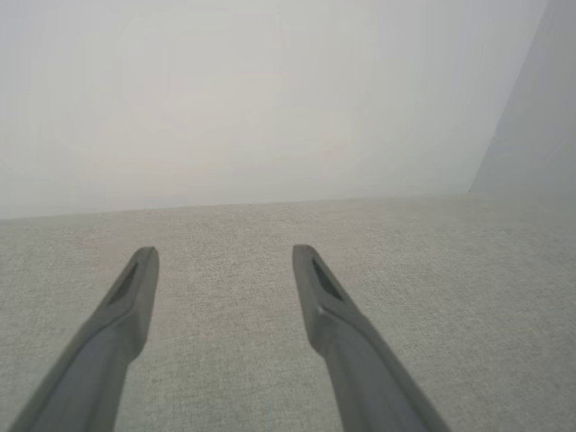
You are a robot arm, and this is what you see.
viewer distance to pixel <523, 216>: 43.3 centimetres
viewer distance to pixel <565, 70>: 70.4 centimetres
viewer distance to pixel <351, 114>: 60.6 centimetres
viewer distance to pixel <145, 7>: 41.5 centimetres
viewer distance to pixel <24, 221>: 32.4 centimetres
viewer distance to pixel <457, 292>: 29.3 centimetres
